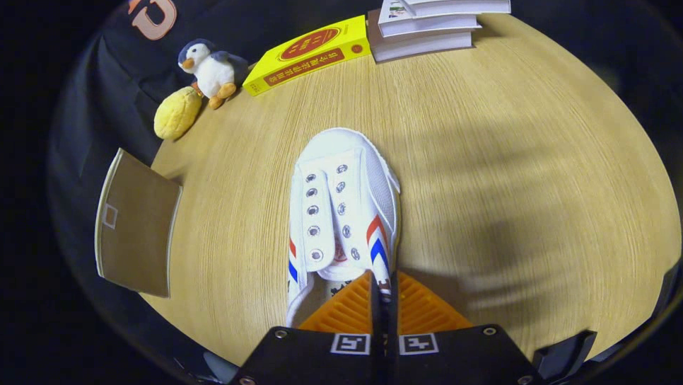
<question>Camera-wise, the toy penguin located at x=211, y=71 or the white canvas shoe located at x=342, y=197, which is closer?</question>
<answer>white canvas shoe</answer>
<question>Which one is more distant from the lens: the wooden table located at x=524, y=149 or the yellow book located at x=310, y=54?</question>
<answer>yellow book</answer>
<question>distance from camera to pixel x=495, y=176, in cm? Just the number.</question>
<answer>16.8</answer>
<question>Say the depth of pixel x=532, y=269. In cm, please. Just the number.</question>
<answer>12.3</answer>
<question>In this picture, how far from the camera is pixel x=206, y=164, in cm? Just the number.</question>
<answer>37.3</answer>
<question>Which sits closer to the camera, pixel x=306, y=336 or pixel x=461, y=79, in this frame?</question>
<answer>pixel x=306, y=336</answer>
<question>nearer the camera? pixel x=355, y=254 or pixel x=459, y=13</question>
<answer>pixel x=355, y=254</answer>
